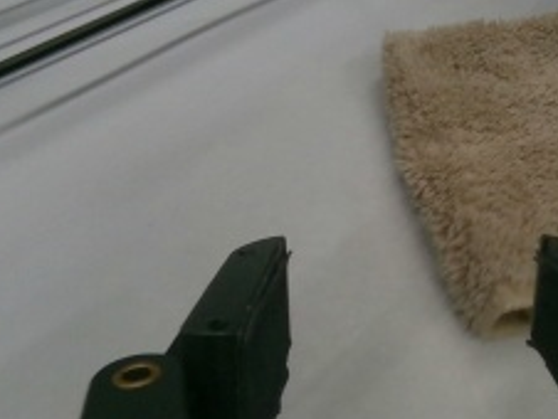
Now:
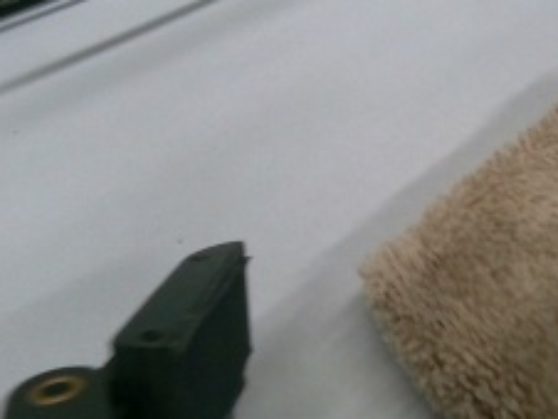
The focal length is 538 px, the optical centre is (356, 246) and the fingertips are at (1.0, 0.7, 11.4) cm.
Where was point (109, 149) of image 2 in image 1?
[92, 165]
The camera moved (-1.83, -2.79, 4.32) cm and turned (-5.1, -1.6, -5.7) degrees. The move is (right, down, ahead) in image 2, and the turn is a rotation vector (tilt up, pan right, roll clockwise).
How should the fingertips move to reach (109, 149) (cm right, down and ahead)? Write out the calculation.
Same point in image 1: (92, 165)
Lens distortion: small
Corrected for the turn = (92, 165) rotated by (5.1, 1.6, 5.7) degrees = (117, 91)
Parallax in y = 91 − 149 = -58 px
Pixels from centre = 91 − 246 = -155 px
Depth = (focal length × move down − pixels from centre × move ahead) ÷ parallax = (538 × (-2.79) − (-155) × 4.32) ÷ (-58) = (-1501.02 − (-669.6)) ÷ (-58) = -831.42 ÷ (-58) = 14.3 cm
Right of the camera = (x − centre x) × depth ÷ focal length = (109 − 356) × 14.3 ÷ 538 = -6.6 cm
Down from the camera = (y − centre y) × depth ÷ focal length = (149 − 246) × 14.3 ÷ 538 = -2.6 cm
Offset = (right, down, depth) − fingertips = (-6.6, -2.6, 14.3) − (1.0, 0.7, 11.4) = (-7.6, -3.3, 2.9) cm
Between the fingers? no
